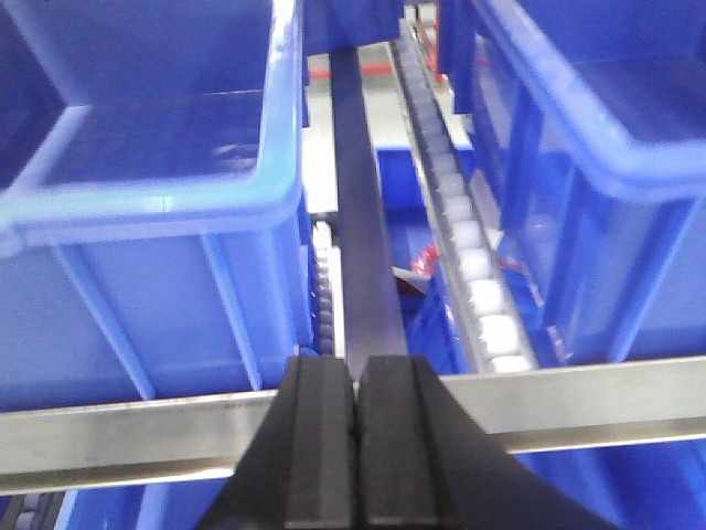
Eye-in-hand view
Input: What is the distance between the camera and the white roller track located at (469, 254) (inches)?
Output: Looks like 17.9 in.
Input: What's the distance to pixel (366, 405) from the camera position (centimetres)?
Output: About 9.7 cm.
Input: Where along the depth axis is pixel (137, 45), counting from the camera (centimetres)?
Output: 63.4 cm from the camera.
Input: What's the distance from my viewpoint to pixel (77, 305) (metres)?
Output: It's about 0.277 m away.
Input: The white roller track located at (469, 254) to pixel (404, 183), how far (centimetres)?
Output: My estimate is 91.0 cm.
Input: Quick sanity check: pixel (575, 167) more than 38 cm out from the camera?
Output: No.
